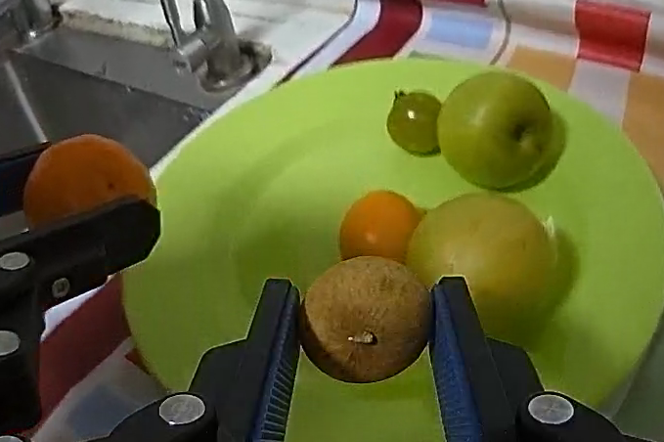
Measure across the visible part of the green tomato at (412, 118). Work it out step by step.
True span ≈ 2.8 cm
Edge pixels: (411, 152), (414, 92)
Apparent span = √((414 − 411)² + (152 − 92)²) = 60 px
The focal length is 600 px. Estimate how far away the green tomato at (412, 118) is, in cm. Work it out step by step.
Depth = focal length × true span / apparent span = 600 × 2.8 / 60 = 28.0 cm
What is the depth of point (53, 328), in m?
0.229
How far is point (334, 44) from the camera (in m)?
0.390
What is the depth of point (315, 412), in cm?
18.1
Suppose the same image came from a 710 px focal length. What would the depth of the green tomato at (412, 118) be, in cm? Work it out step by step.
Depth = focal length × true span / apparent span = 710 × 2.8 / 60 = 33.1 cm
